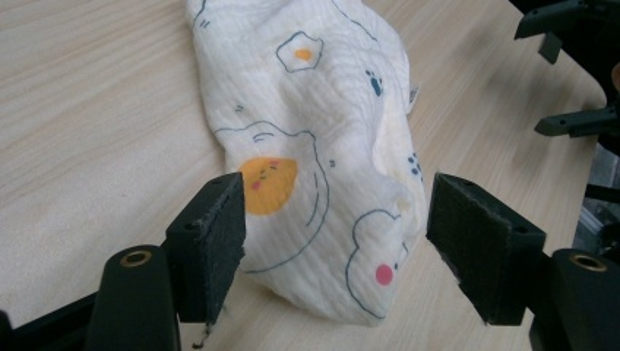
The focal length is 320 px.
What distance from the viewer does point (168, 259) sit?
0.225ft

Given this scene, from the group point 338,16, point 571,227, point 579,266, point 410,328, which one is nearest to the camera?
point 579,266

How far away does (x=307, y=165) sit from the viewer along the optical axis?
146 millimetres

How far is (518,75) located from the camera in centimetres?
30.2

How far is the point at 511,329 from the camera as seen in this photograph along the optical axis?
0.194 meters

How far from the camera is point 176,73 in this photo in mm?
179

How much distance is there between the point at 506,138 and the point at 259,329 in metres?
0.241

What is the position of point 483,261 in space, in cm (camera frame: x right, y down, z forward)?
(4.2, 2.1, 7.6)

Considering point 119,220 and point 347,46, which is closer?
point 119,220

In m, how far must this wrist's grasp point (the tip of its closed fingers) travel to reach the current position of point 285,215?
0.035

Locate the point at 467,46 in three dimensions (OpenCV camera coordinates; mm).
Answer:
(145, -120, 291)

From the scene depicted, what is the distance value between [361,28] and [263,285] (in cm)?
16.1

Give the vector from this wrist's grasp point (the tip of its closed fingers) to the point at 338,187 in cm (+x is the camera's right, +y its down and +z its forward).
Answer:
(0.3, -0.2, 2.2)

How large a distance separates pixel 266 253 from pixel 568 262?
0.105 metres

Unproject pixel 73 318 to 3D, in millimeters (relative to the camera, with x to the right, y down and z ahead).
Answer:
(-46, 28, 61)

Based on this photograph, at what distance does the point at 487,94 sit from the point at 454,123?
0.196 ft

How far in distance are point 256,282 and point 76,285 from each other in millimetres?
74

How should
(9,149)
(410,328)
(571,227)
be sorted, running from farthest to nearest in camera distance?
(571,227)
(410,328)
(9,149)

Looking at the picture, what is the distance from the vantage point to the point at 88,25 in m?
0.171

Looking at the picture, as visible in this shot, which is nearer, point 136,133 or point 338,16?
point 136,133

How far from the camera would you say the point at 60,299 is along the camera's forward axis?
4.94 inches

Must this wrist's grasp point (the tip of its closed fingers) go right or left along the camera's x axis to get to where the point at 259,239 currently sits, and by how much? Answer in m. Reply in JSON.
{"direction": "left", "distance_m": 0.032}

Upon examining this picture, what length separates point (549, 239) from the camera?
0.769 ft

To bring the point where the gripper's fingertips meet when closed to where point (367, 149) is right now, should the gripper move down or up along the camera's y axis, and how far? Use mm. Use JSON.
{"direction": "up", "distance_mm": 19}

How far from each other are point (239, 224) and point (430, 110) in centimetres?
19.5

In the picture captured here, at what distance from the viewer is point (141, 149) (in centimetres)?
15.7
